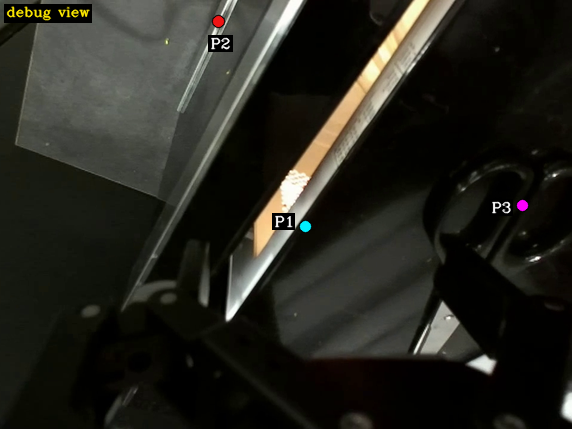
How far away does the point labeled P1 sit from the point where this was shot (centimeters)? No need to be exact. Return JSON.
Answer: {"result_cm": 19}
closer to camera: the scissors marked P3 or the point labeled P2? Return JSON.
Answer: {"result": "scissors marked P3"}
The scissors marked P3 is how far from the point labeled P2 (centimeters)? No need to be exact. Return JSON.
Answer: {"result_cm": 29}
